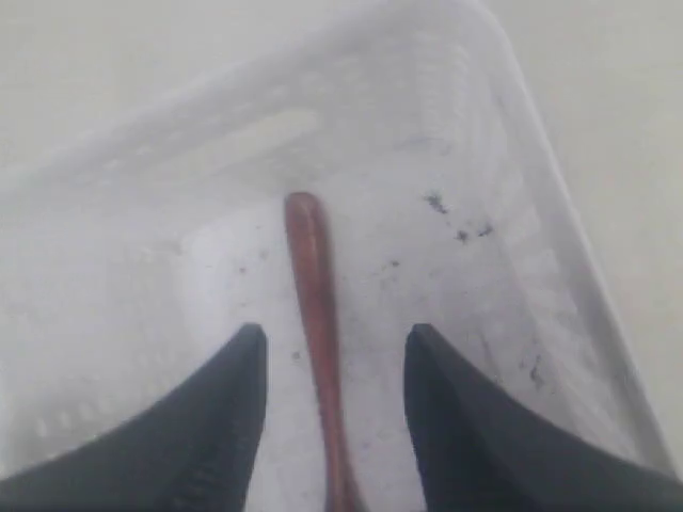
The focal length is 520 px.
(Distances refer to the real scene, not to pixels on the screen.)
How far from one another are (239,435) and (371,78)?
12.9 centimetres

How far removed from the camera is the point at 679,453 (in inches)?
7.36

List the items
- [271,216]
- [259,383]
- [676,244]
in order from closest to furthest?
[259,383] < [676,244] < [271,216]

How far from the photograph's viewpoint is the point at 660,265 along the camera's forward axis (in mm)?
190

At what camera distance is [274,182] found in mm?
231

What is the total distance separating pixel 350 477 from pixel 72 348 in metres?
0.147

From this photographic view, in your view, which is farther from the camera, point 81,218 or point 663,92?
point 81,218

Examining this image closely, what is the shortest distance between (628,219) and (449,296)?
7.0 centimetres

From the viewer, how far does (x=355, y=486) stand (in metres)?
0.210

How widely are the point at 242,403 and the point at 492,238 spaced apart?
13.9 centimetres

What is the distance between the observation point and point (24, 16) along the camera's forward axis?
0.887 feet

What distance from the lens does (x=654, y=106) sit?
19.3 centimetres

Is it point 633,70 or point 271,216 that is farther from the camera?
point 271,216

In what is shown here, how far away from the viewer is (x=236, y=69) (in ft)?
0.781

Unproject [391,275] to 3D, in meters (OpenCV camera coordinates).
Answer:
(0.021, 0.018, 0.216)

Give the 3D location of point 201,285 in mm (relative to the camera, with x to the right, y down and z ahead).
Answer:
(-63, 24, 239)

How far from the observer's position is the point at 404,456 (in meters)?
0.211

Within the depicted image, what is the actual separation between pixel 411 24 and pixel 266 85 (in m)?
0.102

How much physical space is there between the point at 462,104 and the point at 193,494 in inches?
7.15

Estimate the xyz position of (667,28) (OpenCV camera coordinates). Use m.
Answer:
(0.120, -0.074, 0.193)

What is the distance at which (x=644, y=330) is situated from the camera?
190 mm

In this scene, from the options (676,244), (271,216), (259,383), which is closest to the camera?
(259,383)
